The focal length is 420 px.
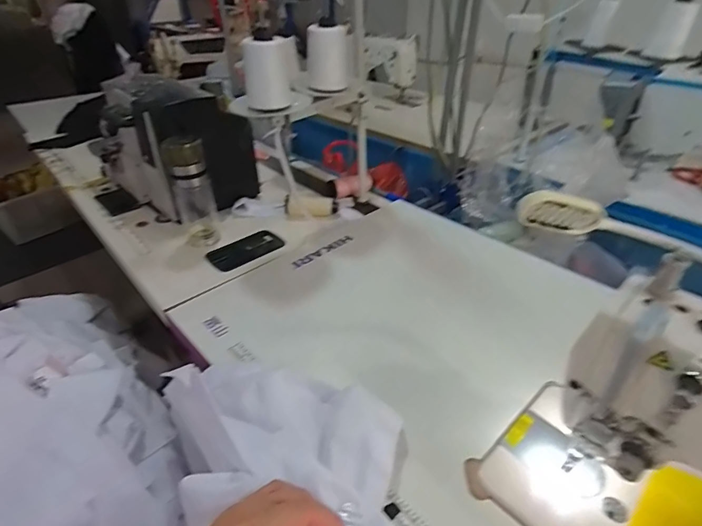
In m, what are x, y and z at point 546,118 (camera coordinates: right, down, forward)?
(0.652, -0.484, 1.399)

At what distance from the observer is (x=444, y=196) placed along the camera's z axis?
3.392 ft

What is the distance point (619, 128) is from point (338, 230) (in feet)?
2.721

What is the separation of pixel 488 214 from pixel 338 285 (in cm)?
37.9

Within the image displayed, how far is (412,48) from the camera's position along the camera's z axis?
153.8 centimetres

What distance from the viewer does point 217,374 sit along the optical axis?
21.48 inches

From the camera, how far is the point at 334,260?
747 millimetres

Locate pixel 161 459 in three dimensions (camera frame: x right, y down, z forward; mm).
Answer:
(-264, 274, 584)

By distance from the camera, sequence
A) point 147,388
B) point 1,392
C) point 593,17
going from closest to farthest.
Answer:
1. point 1,392
2. point 147,388
3. point 593,17

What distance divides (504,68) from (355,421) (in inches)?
32.53

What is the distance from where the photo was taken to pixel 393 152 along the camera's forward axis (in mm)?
1242

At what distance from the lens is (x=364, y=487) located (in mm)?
398

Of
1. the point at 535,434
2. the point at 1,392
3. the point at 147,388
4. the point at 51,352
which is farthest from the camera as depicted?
the point at 147,388

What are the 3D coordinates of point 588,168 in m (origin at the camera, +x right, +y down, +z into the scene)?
(0.423, -0.169, 0.747)

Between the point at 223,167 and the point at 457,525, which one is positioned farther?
the point at 223,167

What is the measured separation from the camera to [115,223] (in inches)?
35.58

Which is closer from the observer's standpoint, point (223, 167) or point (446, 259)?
point (446, 259)

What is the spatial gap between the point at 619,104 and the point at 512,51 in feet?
1.276

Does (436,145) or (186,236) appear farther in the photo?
(436,145)

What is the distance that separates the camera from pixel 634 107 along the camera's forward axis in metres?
1.081

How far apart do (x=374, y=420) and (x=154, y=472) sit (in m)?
0.325

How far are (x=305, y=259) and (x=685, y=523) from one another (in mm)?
592

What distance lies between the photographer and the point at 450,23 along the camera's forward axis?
34.21 inches
